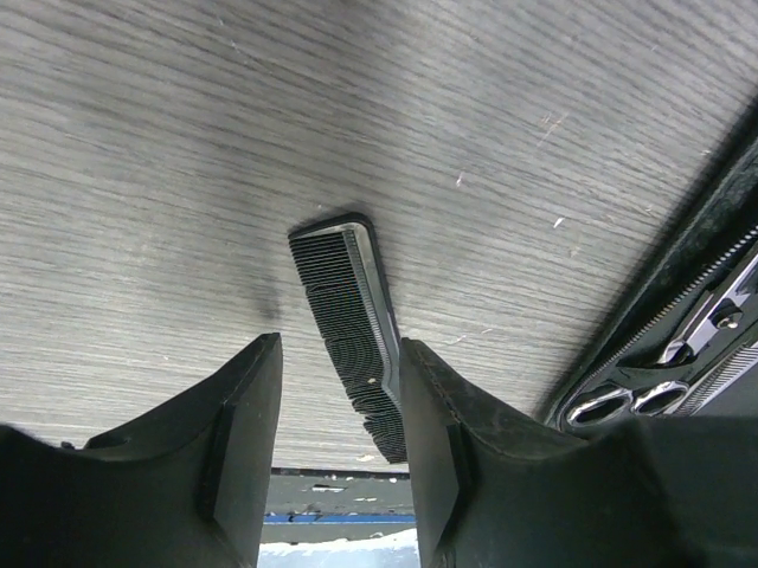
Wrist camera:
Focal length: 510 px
gripper axis vs the long black comb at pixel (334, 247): inside 15 mm? No.
How much more forward travel do the fingers need to be level with the long black comb, in mm? I'd say 8 mm.
